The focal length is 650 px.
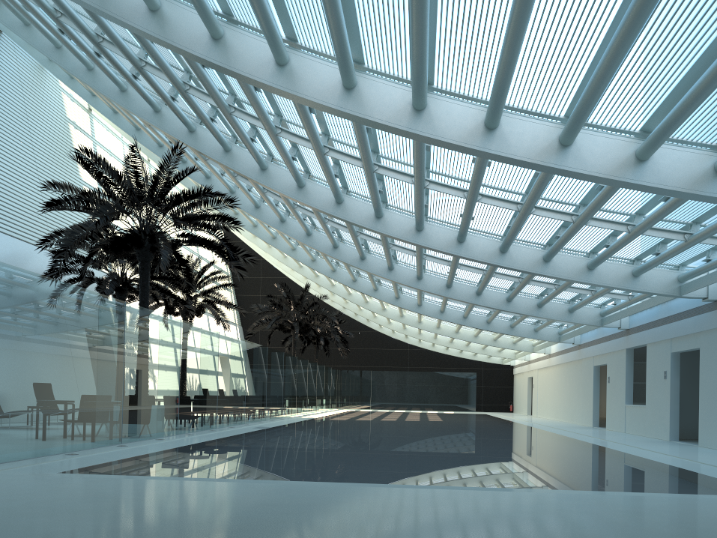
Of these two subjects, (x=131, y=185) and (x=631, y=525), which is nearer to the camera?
(x=631, y=525)

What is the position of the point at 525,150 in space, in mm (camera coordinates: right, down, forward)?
(2118, -1462, 8648)

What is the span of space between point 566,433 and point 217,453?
40.3 ft

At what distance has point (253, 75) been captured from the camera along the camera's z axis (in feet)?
30.2

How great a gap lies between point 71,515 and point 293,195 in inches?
432

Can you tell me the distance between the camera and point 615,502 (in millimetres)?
6158

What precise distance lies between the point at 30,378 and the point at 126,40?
6939 millimetres

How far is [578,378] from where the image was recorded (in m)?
26.1

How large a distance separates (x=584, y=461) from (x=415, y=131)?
20.4ft

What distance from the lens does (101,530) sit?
4.44m

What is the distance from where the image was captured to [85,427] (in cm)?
1054

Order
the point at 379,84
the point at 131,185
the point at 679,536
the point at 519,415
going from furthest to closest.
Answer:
the point at 519,415, the point at 131,185, the point at 379,84, the point at 679,536

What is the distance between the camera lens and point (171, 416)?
14.2 meters

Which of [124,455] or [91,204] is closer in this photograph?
[124,455]

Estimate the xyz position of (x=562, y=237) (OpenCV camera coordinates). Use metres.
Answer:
(3.86, -0.58, 12.63)

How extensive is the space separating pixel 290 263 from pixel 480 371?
17388 millimetres

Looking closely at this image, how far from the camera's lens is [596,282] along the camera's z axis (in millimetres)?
14315

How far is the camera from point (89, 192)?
14.3 m

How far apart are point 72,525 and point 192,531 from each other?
3.03ft

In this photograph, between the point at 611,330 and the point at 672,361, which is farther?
the point at 611,330

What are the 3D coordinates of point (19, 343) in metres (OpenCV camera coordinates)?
(-4.65, 1.02, 8.98)

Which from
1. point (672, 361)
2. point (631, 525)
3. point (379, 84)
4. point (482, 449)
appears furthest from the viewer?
point (672, 361)

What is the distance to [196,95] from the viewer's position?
1278 centimetres
